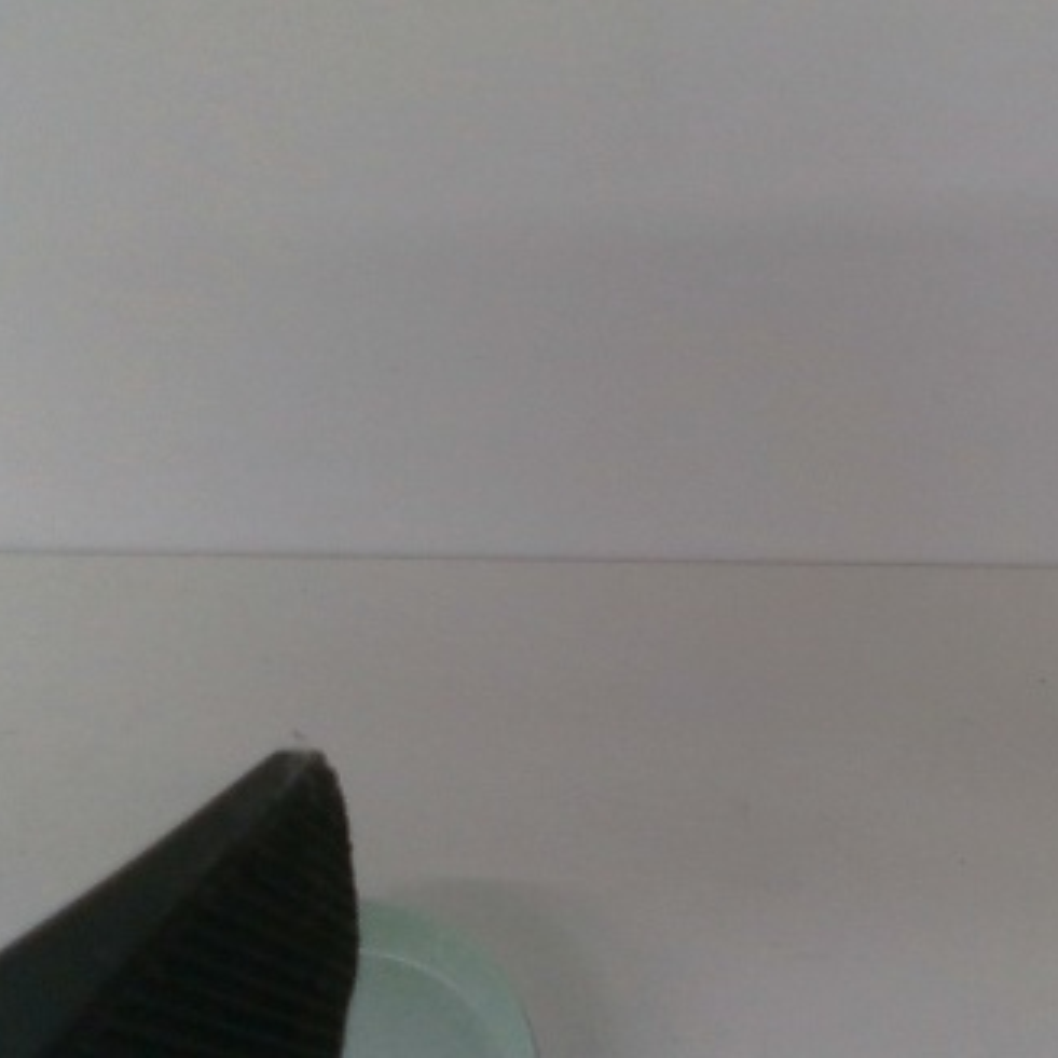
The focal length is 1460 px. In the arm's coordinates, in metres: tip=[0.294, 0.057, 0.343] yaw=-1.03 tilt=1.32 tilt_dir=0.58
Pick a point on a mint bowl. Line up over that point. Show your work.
Mint bowl: at (441, 988)
Going straight down, the gripper lands: below the picture
Gap right in the picture ≈ -0.149 m
Gap up in the picture ≈ 0.232 m
Picture right, in the arm's axes = (cos(yaw), sin(yaw)) = (cos(-1.03), sin(-1.03)) = (0.515, -0.857)
Picture up, in the arm's axes = (-sin(yaw), cos(yaw)) = (0.857, 0.515)
Move = gap right × picture right + gap up × picture up = -0.149 × (0.515, -0.857) + 0.232 × (0.857, 0.515) = (0.122, 0.247) m
Target = tip + move = (0.294, 0.057) + (0.122, 0.247) = (0.416, 0.304) m
Distance to move = √(0.122² + 0.247²) = 0.275 m
Lined up to begin with (within 0.02 m)? 0.275 ≥ 0.02, so no
